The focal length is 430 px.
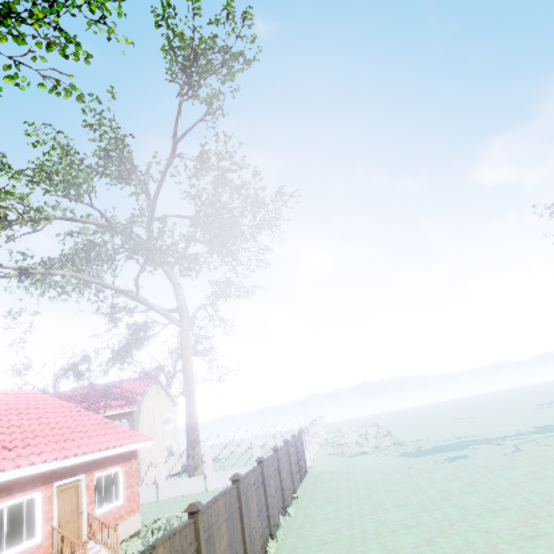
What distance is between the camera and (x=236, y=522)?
10.5m

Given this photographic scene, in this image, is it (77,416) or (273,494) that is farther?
(77,416)

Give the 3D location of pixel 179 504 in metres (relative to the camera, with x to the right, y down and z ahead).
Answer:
(-5.25, 12.75, 24.49)

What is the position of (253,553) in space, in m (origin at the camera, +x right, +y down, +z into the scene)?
(-0.54, 7.44, 11.47)

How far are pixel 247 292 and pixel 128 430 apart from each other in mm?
30120

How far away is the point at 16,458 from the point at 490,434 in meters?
25.5

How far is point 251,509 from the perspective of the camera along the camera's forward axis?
12062mm

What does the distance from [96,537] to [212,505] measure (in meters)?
10.1

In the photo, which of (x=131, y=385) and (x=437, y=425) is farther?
(x=131, y=385)

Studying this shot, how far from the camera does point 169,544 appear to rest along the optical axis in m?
6.96

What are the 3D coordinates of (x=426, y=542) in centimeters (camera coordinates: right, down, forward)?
(396, 694, 1057)

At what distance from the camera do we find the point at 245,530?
35.6 ft

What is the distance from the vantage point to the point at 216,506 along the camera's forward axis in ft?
30.7

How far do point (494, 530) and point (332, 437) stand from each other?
40520 millimetres

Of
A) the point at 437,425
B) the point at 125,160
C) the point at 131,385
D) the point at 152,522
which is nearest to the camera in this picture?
the point at 152,522

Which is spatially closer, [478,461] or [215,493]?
[478,461]

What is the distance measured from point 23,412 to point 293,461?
12.1 meters

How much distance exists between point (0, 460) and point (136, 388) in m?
31.2

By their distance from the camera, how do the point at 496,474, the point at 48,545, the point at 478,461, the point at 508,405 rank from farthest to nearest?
the point at 508,405, the point at 478,461, the point at 496,474, the point at 48,545

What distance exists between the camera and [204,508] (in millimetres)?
8667

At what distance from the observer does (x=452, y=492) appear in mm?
14742

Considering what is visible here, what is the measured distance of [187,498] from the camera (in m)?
25.8

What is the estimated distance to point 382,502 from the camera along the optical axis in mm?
15371
